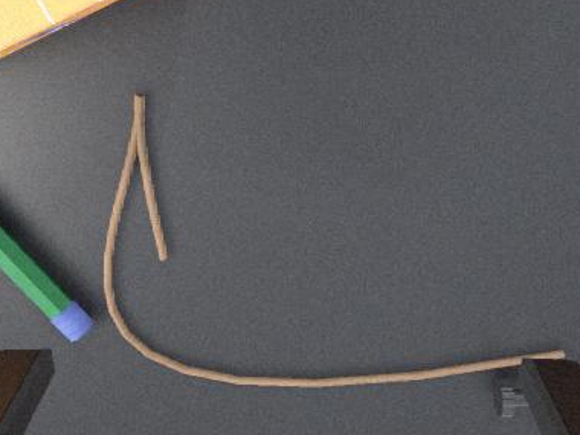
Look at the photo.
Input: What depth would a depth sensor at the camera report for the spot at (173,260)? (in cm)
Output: 23.0
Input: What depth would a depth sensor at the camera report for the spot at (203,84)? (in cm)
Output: 20.2
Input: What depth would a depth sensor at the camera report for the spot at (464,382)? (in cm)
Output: 24.7
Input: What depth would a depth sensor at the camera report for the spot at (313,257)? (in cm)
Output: 22.7
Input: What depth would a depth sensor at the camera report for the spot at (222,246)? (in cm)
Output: 22.7
